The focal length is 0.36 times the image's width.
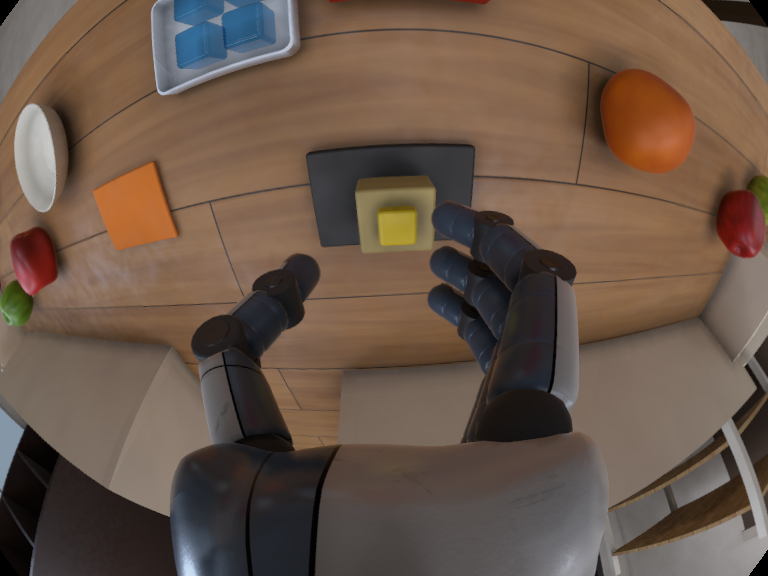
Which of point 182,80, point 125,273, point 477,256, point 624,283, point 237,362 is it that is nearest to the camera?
point 237,362

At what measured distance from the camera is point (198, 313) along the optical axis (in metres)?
0.321

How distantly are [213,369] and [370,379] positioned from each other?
0.322m

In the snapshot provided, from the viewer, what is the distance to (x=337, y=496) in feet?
0.084

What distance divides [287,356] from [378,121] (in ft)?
1.039

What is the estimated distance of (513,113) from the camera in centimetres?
19.0

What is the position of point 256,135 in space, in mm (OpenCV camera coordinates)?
(-110, -131, 199)

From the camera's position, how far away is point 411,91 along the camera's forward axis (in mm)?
184

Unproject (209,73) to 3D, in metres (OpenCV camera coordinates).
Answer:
(-0.135, -0.166, 0.142)

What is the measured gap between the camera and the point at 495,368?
5.5 centimetres

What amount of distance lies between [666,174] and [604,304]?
0.212 m

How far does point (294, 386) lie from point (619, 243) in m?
0.518

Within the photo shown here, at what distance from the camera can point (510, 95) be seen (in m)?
0.181

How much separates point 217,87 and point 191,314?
0.943 feet

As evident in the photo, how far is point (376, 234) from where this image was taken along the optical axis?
0.198 m

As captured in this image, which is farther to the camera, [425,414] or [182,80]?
[425,414]

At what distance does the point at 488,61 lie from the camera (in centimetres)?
16.4

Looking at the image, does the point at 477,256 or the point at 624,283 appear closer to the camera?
the point at 477,256

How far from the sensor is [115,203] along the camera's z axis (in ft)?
0.689

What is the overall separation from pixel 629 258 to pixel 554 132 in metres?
0.223

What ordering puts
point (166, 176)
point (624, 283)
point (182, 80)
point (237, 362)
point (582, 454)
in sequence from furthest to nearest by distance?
point (624, 283) → point (166, 176) → point (182, 80) → point (237, 362) → point (582, 454)

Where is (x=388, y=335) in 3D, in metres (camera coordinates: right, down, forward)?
(0.006, 0.059, 0.347)
